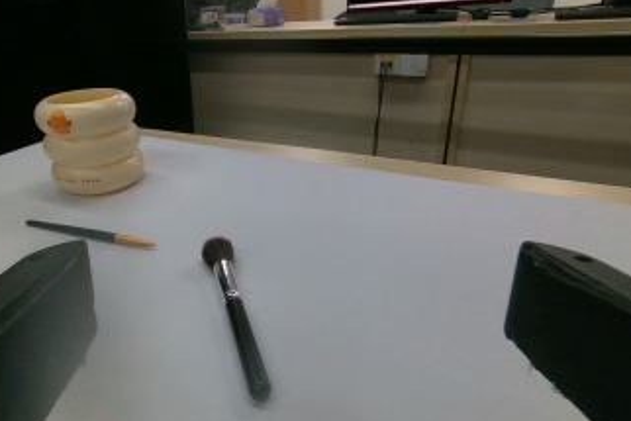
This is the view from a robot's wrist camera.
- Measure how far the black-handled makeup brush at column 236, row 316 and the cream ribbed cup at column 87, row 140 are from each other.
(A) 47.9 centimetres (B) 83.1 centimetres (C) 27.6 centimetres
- C
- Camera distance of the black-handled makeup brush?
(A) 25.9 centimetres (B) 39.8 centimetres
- A
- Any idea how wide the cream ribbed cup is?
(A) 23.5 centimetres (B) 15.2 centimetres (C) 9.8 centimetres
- C
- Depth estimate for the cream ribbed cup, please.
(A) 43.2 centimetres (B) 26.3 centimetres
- A
